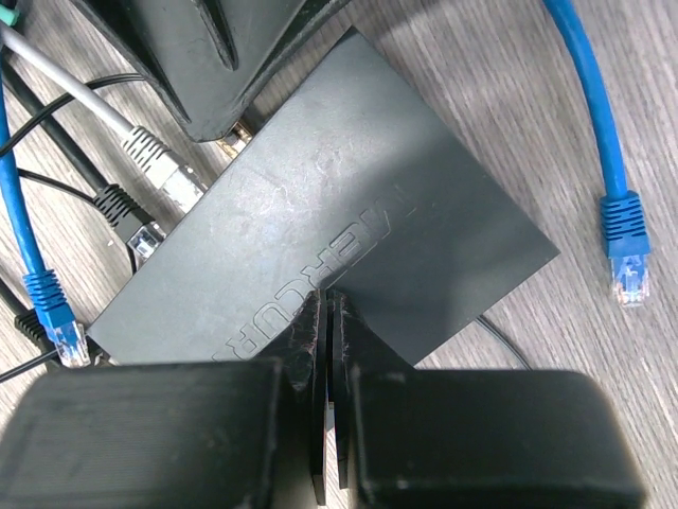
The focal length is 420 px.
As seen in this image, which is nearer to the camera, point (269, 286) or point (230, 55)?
point (230, 55)

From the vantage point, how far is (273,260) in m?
0.149

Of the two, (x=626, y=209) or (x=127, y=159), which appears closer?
(x=626, y=209)

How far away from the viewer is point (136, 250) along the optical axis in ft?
0.554

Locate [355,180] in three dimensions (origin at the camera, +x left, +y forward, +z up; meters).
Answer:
(-0.005, 0.138, 0.024)

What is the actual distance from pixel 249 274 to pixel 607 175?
0.131 metres

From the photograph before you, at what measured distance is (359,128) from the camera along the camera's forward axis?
133 millimetres

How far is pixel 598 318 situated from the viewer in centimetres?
16.6

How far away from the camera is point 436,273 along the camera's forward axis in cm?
14.3

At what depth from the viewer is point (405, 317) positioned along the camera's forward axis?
149 millimetres

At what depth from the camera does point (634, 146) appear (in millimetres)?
146

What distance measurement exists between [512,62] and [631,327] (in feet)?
0.374

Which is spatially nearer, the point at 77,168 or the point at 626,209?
the point at 626,209

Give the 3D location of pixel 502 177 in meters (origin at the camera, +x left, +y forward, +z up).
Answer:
(-0.061, 0.156, 0.029)

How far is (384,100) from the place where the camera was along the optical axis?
0.130 m

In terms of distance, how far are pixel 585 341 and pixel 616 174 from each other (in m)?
0.070
